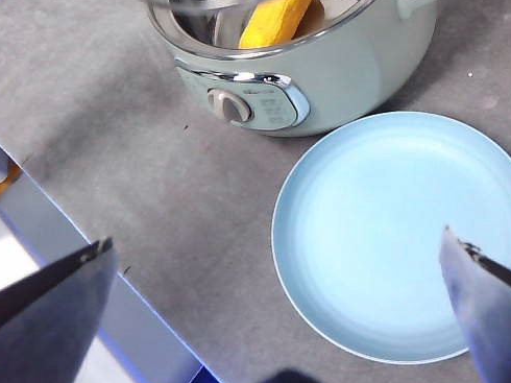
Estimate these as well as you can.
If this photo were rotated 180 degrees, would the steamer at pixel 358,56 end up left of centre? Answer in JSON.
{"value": "yes"}
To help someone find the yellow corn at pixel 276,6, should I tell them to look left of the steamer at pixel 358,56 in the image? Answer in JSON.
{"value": "yes"}
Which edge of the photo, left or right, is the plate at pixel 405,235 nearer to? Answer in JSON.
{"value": "right"}
